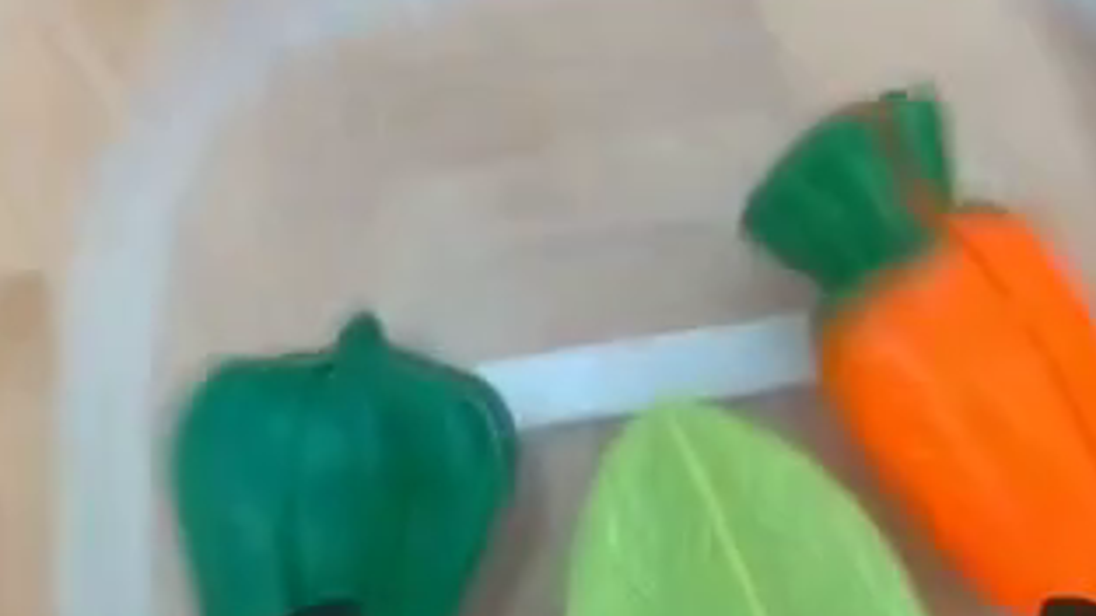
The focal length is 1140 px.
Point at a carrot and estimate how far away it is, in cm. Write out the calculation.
Location: (968, 365)
Opposite edges: (870, 458), (1092, 317)
Span in the image = sqrt((1092 - 870)^2 + (458 - 317)^2) = 263 px
Actual span: about 3.6 cm
Distance = focal length * actual span / span in the image = 1140 * 3.6 / 263 = 15.6 cm
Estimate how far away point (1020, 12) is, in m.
0.19
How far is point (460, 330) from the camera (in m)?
0.19
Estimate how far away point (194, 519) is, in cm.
14.6
